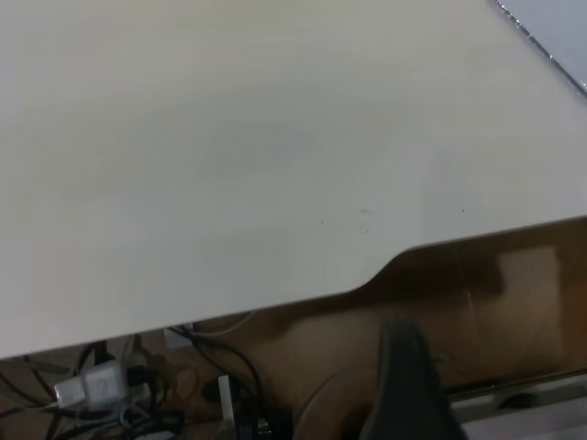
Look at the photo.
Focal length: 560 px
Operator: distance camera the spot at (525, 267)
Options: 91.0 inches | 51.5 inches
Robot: 51.5 inches
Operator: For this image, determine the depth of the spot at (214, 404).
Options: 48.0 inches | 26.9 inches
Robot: 48.0 inches
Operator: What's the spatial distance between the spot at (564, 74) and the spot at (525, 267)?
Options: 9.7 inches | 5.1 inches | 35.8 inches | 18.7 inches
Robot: 35.8 inches
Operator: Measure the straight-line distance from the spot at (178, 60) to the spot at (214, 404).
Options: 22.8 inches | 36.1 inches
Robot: 36.1 inches
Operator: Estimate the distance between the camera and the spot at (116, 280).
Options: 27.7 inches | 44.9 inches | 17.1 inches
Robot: 17.1 inches
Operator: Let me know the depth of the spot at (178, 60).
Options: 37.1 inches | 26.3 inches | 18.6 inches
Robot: 18.6 inches
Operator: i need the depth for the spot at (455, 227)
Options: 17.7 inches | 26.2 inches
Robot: 17.7 inches
